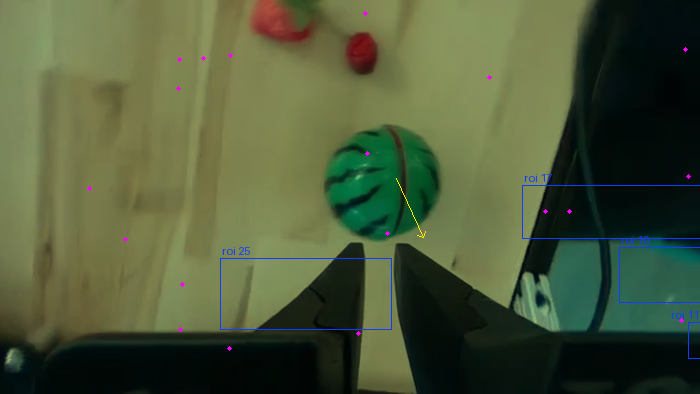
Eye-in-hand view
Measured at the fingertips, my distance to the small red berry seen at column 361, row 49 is 128 mm.
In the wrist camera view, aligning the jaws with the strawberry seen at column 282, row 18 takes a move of 45 mm to the left and 80 mm up.
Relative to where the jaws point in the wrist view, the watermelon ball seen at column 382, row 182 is 7 mm up.
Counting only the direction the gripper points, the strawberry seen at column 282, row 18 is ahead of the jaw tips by 96 mm.
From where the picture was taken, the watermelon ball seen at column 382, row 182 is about 165 mm away.
